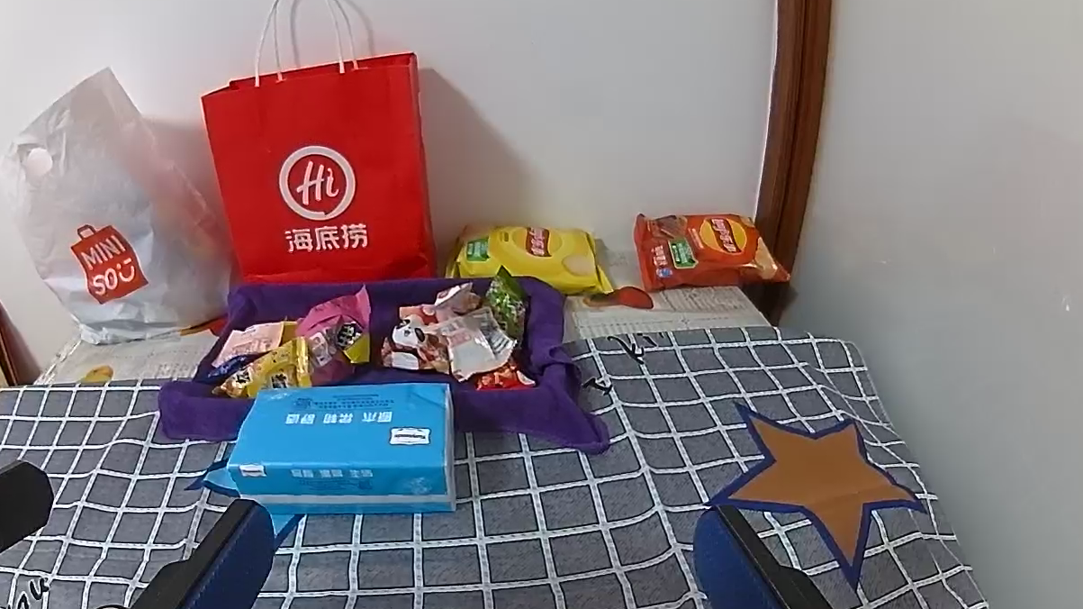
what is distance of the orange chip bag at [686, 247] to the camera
The camera sees the orange chip bag at [686, 247] at a depth of 648 millimetres.

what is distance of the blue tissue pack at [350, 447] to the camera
The camera sees the blue tissue pack at [350, 447] at a depth of 359 millimetres.

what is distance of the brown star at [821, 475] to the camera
The camera sees the brown star at [821, 475] at a depth of 373 millimetres.

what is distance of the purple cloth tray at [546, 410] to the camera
The camera sees the purple cloth tray at [546, 410] at a depth of 431 millimetres.

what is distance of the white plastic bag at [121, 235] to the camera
The camera sees the white plastic bag at [121, 235] at a depth of 512 millimetres.

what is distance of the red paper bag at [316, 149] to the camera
The camera sees the red paper bag at [316, 149] at a depth of 527 millimetres.

